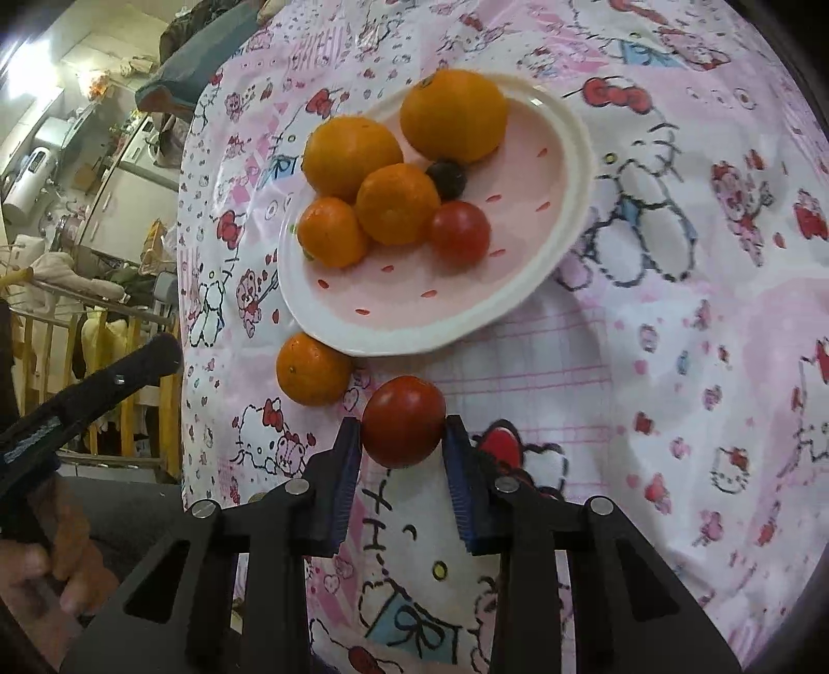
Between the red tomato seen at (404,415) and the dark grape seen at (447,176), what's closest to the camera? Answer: The red tomato is nearer.
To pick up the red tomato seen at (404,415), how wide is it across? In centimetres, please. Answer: Close to 3.0 centimetres.
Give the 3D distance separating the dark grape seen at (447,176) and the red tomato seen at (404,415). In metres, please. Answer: About 0.124 metres apart.
